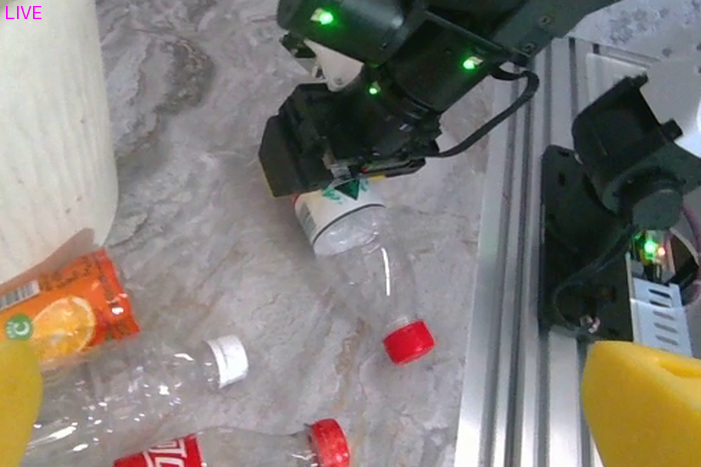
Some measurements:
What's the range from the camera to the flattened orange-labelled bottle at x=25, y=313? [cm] about 32.0 cm
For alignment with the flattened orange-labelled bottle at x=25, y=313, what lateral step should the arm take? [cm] left: 16.8 cm
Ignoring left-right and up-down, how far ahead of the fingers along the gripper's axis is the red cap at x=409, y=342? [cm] about 20.3 cm
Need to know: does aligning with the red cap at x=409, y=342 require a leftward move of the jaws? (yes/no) no
